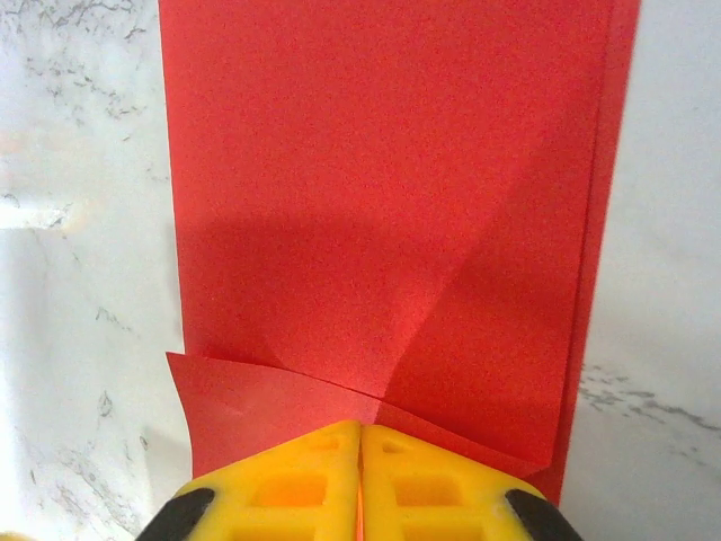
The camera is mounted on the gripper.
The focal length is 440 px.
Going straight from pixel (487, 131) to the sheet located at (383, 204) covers 2.2 centimeters.
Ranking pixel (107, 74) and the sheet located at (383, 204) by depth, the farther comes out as pixel (107, 74).
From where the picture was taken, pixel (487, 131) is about 6.8 centimeters away.
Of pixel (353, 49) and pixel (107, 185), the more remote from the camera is pixel (107, 185).
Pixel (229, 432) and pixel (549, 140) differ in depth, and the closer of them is pixel (549, 140).
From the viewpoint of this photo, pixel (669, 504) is 6.3 centimeters away.
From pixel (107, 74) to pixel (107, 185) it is 3.2 centimeters.
